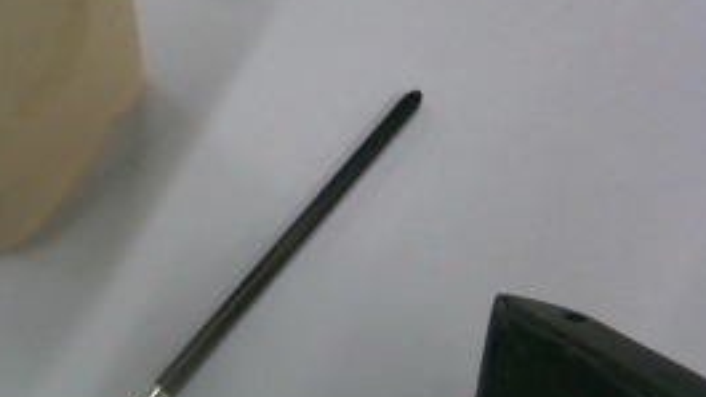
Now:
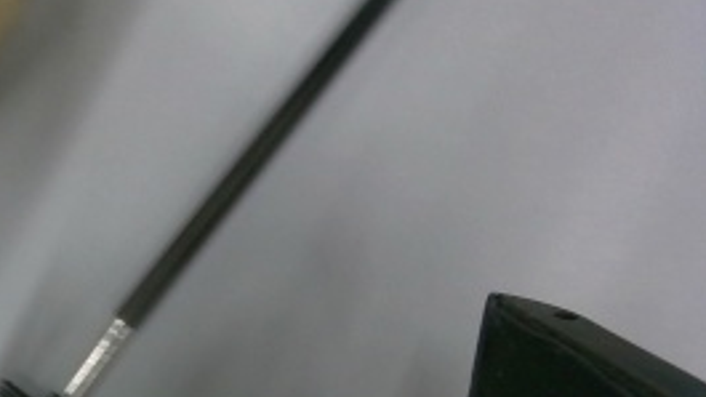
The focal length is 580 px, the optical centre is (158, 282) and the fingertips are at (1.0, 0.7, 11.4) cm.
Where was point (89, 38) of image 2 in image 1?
[146, 176]
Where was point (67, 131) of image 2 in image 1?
[127, 243]
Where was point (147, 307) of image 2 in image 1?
[183, 377]
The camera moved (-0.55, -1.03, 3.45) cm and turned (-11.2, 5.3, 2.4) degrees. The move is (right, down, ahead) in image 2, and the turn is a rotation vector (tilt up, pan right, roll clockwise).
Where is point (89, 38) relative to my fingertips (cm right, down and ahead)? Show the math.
Match in image 1: (146, 176)
Lens distortion: small, but the parallax is too slight for a reliable depth
Depth ≈ 13.0 cm
Right of the camera = (x − centre x) × depth / focal length = (89 − 158) × 13.0 / 580 = -1.5 cm
Down from the camera = (y − centre y) × depth / focal length = (38 − 282) × 13.0 / 580 = -5.5 cm
From the fingertips = (right, down, depth) − fingertips = (-1.5, -5.5, 13.0) − (1.0, 0.7, 11.4) = (-2.5, -6.2, 1.6) cm
Between the fingers? no
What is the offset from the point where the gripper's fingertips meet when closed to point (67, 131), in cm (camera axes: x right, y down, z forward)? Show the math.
Match in image 1: (127, 243)
Lens distortion: small
Without the rotation = (127, 243) rotated by (11.2, -5.3, -2.4) degrees = (67, 128)
Shift in y = 128 − 131 = -3 px, too small to triangulate
Depth ≈ 12.9 cm
Right of the camera = (x − centre x) × depth / focal length = (67 − 158) × 12.9 / 580 = -2.0 cm
Down from the camera = (y − centre y) × depth / focal length = (131 − 282) × 12.9 / 580 = -3.4 cm
From the fingertips = (right, down, depth) − fingertips = (-2.0, -3.4, 12.9) − (1.0, 0.7, 11.4) = (-3.0, -4.1, 1.5) cm
Between the fingers? no
